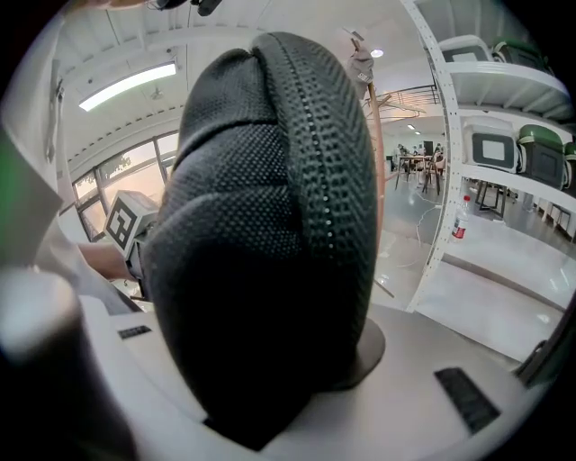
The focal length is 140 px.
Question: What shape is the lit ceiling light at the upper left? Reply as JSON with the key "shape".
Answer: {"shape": "long thin rectangle"}

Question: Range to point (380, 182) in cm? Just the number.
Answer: 62.9

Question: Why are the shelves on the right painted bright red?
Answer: They aren't red; they're white.

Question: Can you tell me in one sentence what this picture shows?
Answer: A fisheye view of a bright indoor room shows a dark, textured fabric object up close on a pale surface, with white shelves on the right and windows on the left.

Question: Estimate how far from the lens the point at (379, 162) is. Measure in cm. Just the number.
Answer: 59.6

